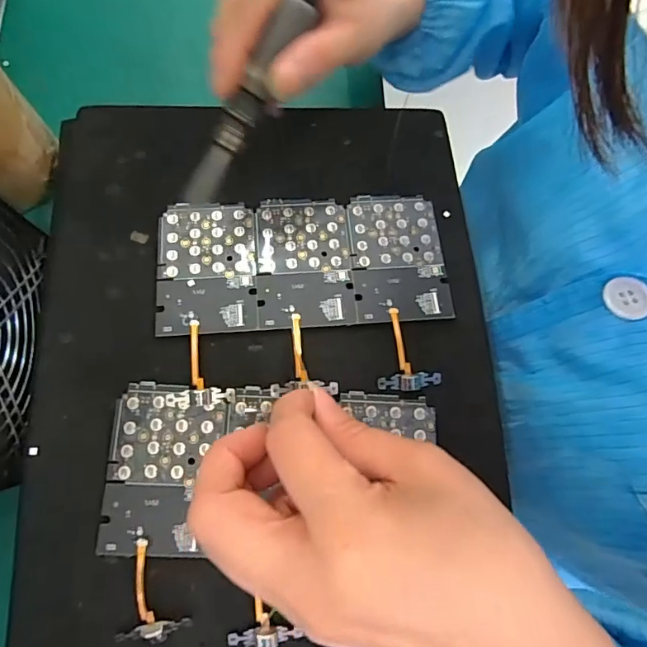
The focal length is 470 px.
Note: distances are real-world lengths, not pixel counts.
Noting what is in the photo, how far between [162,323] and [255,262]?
62mm

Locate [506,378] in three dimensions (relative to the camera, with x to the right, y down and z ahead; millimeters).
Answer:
(111, 31, 304)

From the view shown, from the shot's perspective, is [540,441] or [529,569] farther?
[540,441]

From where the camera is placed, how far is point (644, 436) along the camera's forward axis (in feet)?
0.699

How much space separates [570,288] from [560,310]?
0.048 ft

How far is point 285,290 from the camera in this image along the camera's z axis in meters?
0.267

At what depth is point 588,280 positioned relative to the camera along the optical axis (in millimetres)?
236

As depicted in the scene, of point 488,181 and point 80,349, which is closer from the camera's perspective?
point 80,349

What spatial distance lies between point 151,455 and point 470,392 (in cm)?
20.0

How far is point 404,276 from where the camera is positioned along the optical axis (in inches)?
10.92

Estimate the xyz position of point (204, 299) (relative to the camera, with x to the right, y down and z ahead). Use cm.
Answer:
(-6.8, -1.5, 26.0)

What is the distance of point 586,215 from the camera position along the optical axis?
0.777 feet

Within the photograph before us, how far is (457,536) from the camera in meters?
0.159

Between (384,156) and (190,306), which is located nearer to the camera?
(190,306)

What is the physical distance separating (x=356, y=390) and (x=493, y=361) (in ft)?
0.348

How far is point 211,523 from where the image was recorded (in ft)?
0.519

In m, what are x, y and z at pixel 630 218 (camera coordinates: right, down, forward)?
(0.139, -0.049, 0.218)

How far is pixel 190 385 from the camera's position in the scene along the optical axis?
25.0 centimetres

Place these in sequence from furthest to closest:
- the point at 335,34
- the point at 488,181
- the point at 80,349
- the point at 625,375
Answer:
the point at 488,181 > the point at 80,349 > the point at 625,375 > the point at 335,34

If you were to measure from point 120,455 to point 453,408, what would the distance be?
0.203 meters

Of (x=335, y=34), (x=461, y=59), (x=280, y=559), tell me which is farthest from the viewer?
(x=461, y=59)

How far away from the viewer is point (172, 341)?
0.254 meters

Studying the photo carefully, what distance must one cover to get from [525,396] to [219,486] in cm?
19.3
